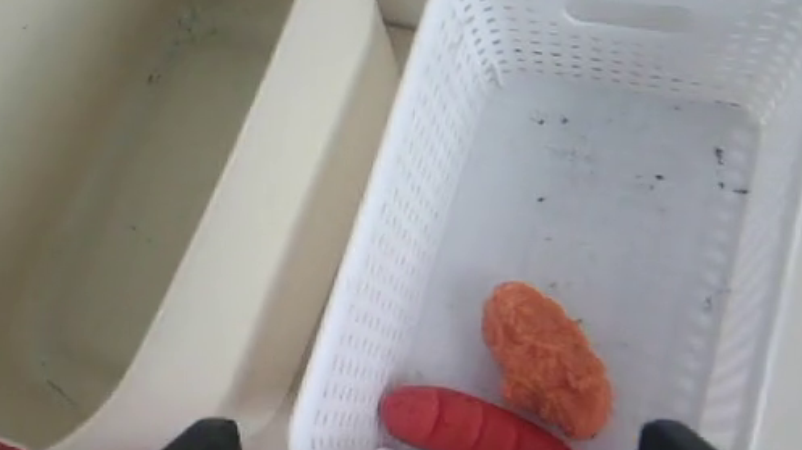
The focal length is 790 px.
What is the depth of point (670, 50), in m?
0.328
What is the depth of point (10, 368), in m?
0.388
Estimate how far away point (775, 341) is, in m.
0.247
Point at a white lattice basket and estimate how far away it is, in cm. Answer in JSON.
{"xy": [605, 121], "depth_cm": 36.3}
